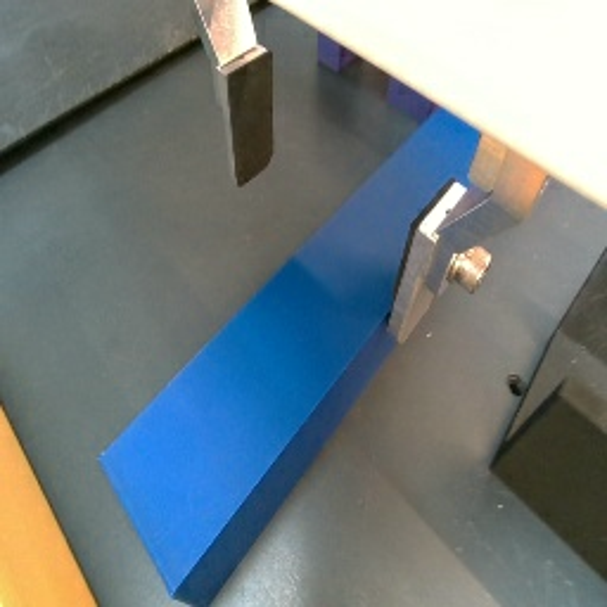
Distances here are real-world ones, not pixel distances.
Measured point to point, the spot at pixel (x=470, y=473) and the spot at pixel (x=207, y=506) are 9.7 cm apart.
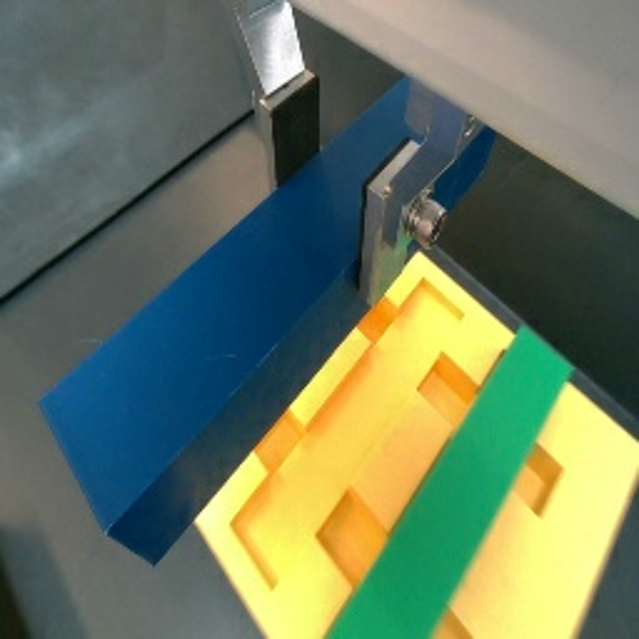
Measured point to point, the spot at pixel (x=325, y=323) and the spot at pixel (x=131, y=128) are 37.8 cm apart.
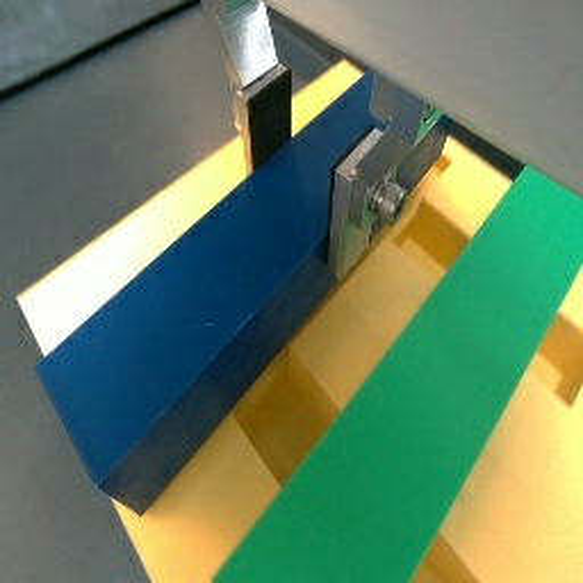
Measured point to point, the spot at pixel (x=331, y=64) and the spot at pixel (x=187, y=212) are 23.2 cm apart.
